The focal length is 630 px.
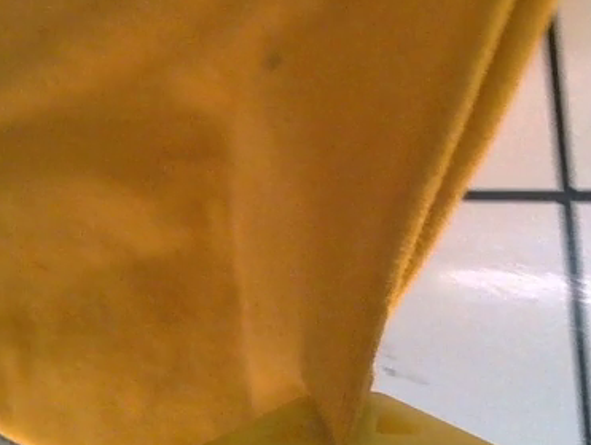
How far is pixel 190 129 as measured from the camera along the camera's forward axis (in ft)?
0.665

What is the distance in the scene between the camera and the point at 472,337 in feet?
0.706

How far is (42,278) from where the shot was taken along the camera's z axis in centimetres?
20.3

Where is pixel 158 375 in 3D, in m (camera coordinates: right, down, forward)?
(-0.042, 0.047, 0.197)

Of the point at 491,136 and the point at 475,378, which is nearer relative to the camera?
the point at 491,136

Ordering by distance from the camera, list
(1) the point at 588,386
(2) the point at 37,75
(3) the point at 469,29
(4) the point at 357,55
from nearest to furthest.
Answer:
1. (3) the point at 469,29
2. (4) the point at 357,55
3. (1) the point at 588,386
4. (2) the point at 37,75

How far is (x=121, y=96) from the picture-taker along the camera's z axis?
0.209 metres

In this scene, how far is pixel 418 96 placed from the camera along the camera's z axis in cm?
16.0

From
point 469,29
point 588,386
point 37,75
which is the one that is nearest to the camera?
point 469,29

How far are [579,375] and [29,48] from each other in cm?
21.4

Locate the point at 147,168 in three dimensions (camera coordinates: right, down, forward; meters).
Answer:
(-0.048, -0.018, 0.206)

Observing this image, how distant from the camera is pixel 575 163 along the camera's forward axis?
0.170 meters

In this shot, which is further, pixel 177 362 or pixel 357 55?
pixel 177 362

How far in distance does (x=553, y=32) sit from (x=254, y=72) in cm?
8.7

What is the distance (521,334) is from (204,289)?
0.339 feet

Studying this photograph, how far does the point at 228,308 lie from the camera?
19.7 cm

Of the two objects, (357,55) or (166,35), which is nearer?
(357,55)

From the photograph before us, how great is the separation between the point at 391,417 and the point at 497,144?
0.389ft

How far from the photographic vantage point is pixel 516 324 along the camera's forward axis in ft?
0.664

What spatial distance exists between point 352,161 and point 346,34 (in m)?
0.037

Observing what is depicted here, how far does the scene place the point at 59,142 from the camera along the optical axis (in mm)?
211

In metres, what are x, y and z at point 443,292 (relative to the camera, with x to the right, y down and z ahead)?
(0.051, 0.024, 0.215)
